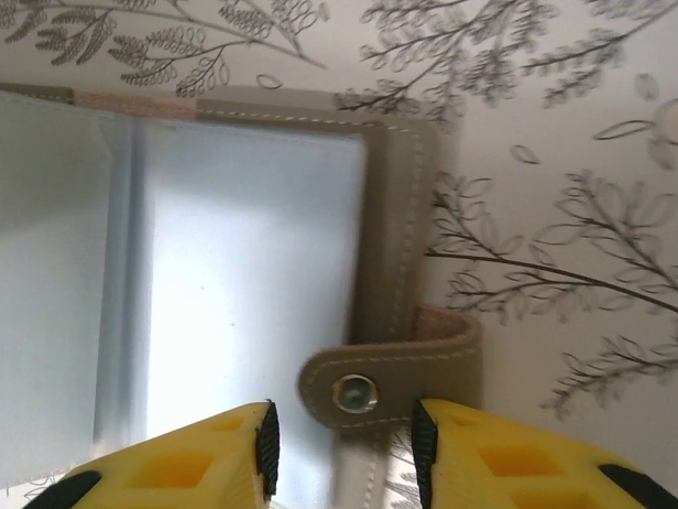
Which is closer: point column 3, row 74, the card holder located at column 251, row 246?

the card holder located at column 251, row 246

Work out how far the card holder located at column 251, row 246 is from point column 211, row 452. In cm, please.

~4.8 cm

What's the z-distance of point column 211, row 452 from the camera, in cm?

~6.9 cm

